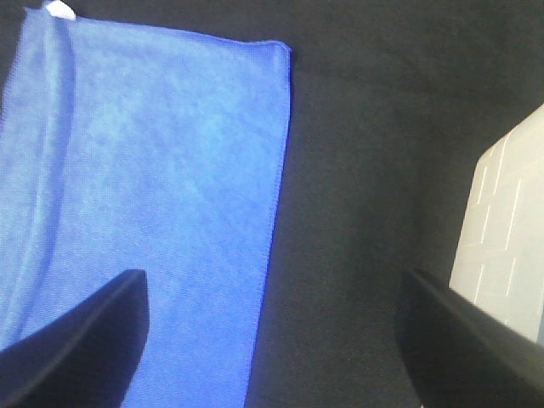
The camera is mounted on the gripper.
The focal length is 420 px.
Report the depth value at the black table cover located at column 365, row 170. 42.4 cm
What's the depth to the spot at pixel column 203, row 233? 42.2 cm
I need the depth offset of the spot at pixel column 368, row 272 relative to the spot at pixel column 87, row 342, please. 32.4 cm
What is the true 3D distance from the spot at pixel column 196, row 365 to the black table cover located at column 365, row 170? 24.7 cm
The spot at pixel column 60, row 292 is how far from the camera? 42.0 cm
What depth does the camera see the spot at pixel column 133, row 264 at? 42.0 cm
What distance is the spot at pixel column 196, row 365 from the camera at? 40.1 cm
